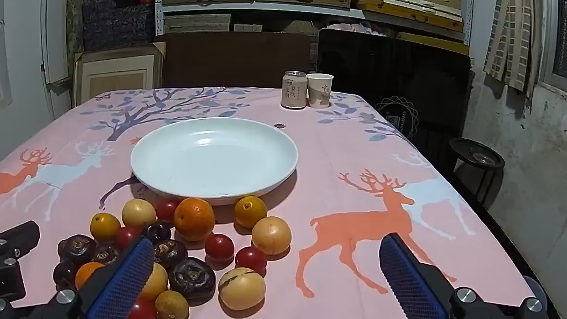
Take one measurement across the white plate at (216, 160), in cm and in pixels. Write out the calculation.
Actual span ≈ 24.7 cm
Edges: (131, 161), (297, 161)
Span in pixels = 297 - 131 = 166 px
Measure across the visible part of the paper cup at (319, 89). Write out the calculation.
Actual span ≈ 8.9 cm
Edges: (319, 73), (319, 107)
Span in pixels = 107 - 73 = 34 px
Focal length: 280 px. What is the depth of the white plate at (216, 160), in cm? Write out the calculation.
Depth = focal length * actual span / span in pixels = 280 * 24.7 / 166 = 41.7 cm
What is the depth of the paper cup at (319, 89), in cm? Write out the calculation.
Depth = focal length * actual span / span in pixels = 280 * 8.9 / 34 = 73.3 cm
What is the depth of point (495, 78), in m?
1.127
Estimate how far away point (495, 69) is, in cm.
112.0
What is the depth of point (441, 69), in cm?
138.6
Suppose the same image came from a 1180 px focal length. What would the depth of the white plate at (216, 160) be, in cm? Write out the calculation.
Depth = focal length * actual span / span in pixels = 1180 * 24.7 / 166 = 175.6 cm
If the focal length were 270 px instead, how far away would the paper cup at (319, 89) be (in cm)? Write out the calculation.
Depth = focal length * actual span / span in pixels = 270 * 8.9 / 34 = 70.7 cm
